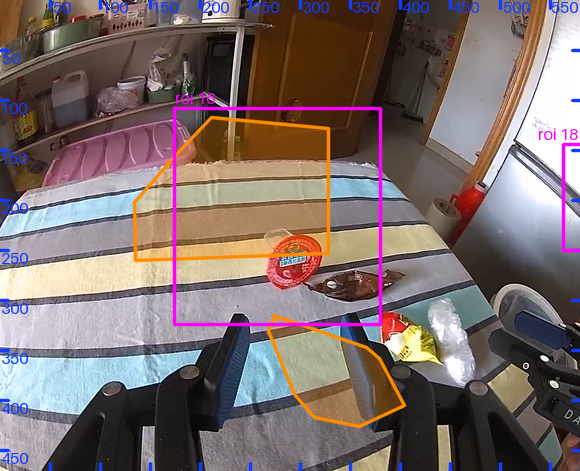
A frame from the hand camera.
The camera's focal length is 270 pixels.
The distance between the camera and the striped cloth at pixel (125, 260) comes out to 21.3 centimetres.
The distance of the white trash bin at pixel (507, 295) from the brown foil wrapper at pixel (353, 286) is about 31.1 centimetres.
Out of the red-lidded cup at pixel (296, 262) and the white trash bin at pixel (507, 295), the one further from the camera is the white trash bin.
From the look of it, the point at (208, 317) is 18.8 centimetres from the camera.
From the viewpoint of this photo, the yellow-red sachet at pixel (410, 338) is 17.7 centimetres away.
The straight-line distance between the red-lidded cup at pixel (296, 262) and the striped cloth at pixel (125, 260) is 15.5 centimetres.
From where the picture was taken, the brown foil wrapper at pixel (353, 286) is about 21.9 centimetres away.
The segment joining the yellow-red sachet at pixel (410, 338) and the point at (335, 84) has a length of 132.1 centimetres.
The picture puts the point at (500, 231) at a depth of 58.1 centimetres.
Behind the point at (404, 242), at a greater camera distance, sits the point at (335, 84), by 90.3 centimetres.
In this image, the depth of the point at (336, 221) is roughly 29.4 centimetres.
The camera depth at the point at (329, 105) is 126.6 centimetres.
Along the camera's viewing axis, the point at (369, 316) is 20.9 centimetres out.
